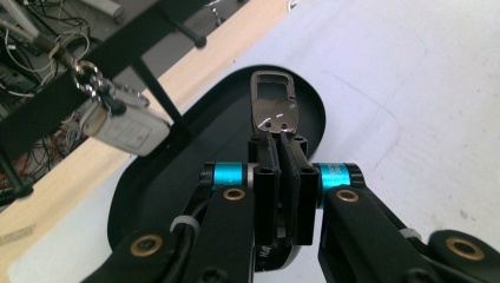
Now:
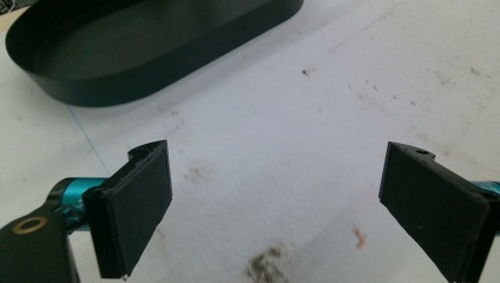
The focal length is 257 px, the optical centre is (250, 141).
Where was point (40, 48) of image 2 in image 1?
[122, 223]
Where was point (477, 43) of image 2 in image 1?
[468, 177]
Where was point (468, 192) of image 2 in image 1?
on the gripper
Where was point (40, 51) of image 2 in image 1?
[123, 225]
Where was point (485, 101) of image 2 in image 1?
hidden
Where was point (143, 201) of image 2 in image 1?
on the gripper
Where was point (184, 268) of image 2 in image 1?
out of view
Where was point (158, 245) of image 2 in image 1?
out of view
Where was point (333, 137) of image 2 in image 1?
out of view
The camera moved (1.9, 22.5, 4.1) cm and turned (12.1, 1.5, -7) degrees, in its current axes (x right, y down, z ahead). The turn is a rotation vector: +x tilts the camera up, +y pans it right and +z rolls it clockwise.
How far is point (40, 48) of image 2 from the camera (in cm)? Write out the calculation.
In image 1: (122, 223)
Lens distortion: small
With the camera's turn undone = (122, 223) rotated by (-12.1, -1.5, 7) degrees = (88, 271)
Shift in y = 271 - 48 = 223 px
Pixels from centre = 271 - 141 = 130 px
Depth = (focal length * move down - pixels from centre * move ahead) / shift = (257 * 22.5 - 130 * 4.1) / 223 = (5782.5 - 533) / 223 = 5249.5 / 223 = 23.5 cm
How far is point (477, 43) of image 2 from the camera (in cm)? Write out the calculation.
In image 1: (468, 177)
Lens distortion: small
With the camera's turn undone = (468, 177) rotated by (-12.1, -1.5, 7) degrees = (461, 261)
Shift in y = 261 - 43 = 218 px
Pixels from centre = 261 - 141 = 120 px
Depth = (focal length * move down - pixels from centre * move ahead) / shift = (257 * 22.5 - 120 * 4.1) / 218 = (5782.5 - 492) / 218 = 5290.5 / 218 = 24.3 cm
